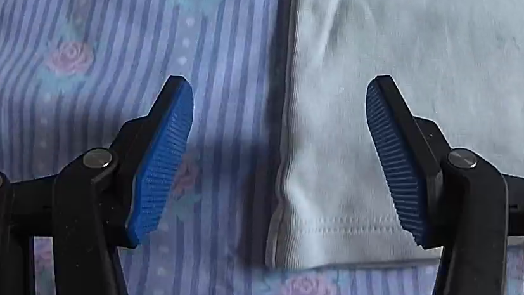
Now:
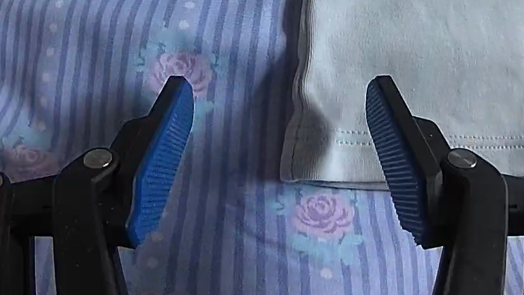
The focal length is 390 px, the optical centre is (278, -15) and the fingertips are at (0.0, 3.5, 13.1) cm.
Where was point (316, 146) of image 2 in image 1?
[299, 237]
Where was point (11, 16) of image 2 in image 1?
[3, 105]
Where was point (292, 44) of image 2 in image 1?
[275, 138]
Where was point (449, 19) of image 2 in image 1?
[437, 100]
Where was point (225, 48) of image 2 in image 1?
[210, 142]
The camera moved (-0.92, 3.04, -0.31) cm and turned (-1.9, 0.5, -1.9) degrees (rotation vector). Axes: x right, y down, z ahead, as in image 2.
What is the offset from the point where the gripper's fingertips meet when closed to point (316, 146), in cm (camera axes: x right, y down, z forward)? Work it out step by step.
Match in image 1: (299, 237)
Lens distortion: too large to triangulate
Depth by eye ≈ 12.2 cm
Right of the camera ≈ 1.3 cm
Down from the camera ≈ 5.4 cm
From the fingertips = (right, down, depth) - fingertips = (1.3, 5.4, 12.2) - (0.0, 3.5, 13.1) = (1.3, 1.9, -0.9) cm
Between the fingers? maybe
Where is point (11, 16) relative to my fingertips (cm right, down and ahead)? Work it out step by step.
Match in image 1: (3, 105)
Lens distortion: too large to triangulate
Depth by eye ≈ 13.8 cm
Right of the camera ≈ -11.4 cm
Down from the camera ≈ 1.3 cm
From the fingertips = (right, down, depth) - fingertips = (-11.4, 1.3, 13.8) - (0.0, 3.5, 13.1) = (-11.4, -2.2, 0.7) cm
Between the fingers? no
